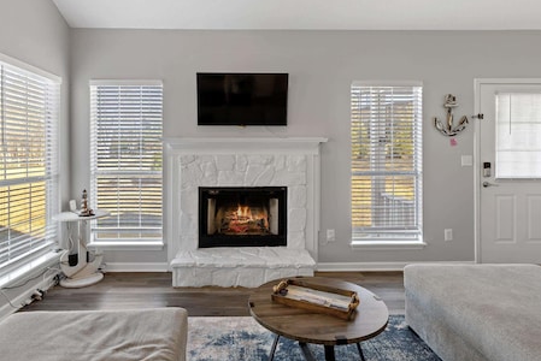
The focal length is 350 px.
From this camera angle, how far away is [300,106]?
3768mm

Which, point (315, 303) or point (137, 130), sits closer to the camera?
point (315, 303)

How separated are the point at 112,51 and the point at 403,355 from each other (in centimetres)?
375

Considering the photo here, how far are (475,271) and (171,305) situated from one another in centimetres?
231

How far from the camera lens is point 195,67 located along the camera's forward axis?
3669mm

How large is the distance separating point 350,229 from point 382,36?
6.91 ft

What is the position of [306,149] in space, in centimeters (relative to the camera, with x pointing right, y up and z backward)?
(37, 33, -374)

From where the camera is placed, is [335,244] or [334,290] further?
[335,244]

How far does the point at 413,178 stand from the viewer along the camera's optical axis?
4.02 metres

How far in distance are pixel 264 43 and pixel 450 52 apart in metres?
2.01

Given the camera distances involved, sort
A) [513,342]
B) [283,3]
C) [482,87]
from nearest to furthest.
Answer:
[513,342], [283,3], [482,87]

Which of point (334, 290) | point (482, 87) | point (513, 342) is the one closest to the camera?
point (513, 342)

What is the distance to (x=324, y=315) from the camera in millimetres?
1885

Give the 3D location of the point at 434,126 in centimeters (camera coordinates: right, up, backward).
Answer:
(176, 59, -390)

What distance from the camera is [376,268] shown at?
156 inches

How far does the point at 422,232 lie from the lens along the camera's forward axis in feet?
13.1

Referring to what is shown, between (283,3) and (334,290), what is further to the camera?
(283,3)

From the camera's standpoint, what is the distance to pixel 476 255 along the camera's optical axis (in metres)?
4.05

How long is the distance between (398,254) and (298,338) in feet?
8.69

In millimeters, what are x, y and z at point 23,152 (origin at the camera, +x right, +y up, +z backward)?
(-2202, 255, -3006)

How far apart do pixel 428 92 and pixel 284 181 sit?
6.00ft

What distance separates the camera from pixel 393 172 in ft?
13.0

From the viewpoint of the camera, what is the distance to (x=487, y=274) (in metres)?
2.40
